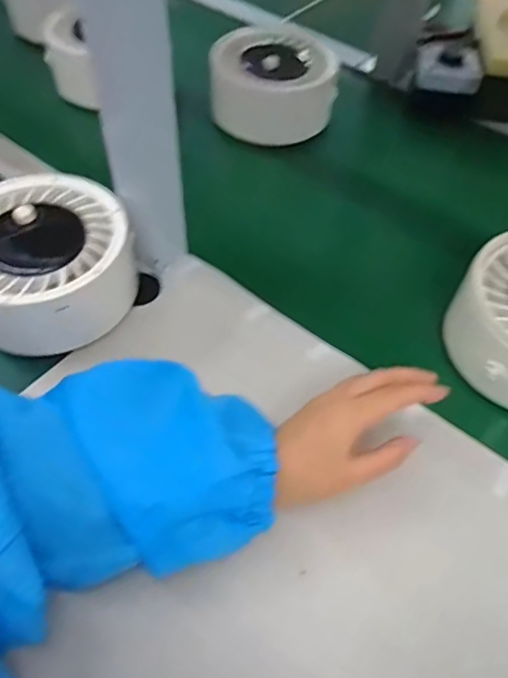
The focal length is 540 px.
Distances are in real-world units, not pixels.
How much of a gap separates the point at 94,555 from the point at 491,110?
65.8cm

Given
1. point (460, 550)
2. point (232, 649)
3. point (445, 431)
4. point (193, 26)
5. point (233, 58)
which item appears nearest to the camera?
point (232, 649)

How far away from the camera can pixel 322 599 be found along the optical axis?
0.34 metres

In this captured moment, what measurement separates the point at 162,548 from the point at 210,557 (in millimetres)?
33

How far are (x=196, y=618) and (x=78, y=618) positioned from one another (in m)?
0.07

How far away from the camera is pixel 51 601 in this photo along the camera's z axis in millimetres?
299

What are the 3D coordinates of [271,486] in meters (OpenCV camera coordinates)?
(0.011, 0.090, 0.326)

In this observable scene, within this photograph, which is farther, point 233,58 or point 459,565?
point 233,58

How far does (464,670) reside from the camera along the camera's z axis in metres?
0.33

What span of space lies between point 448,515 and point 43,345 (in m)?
0.32

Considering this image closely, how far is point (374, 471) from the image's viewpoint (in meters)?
0.34

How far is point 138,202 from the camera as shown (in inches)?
17.19

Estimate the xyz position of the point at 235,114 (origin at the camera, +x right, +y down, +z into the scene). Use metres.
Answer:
(-0.020, -0.248, 0.592)

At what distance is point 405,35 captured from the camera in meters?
0.66

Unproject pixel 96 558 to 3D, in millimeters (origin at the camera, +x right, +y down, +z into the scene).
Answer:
(-89, 124, 303)

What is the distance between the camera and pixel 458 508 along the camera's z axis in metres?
0.37

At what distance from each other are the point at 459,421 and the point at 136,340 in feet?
1.00

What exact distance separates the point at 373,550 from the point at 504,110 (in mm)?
560

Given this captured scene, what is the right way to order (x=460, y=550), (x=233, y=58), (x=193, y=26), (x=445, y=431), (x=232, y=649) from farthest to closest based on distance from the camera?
(x=193, y=26)
(x=233, y=58)
(x=445, y=431)
(x=460, y=550)
(x=232, y=649)

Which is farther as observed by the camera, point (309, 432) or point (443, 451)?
point (443, 451)

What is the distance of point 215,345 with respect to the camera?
0.44 meters

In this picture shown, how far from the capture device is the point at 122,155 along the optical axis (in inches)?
16.01
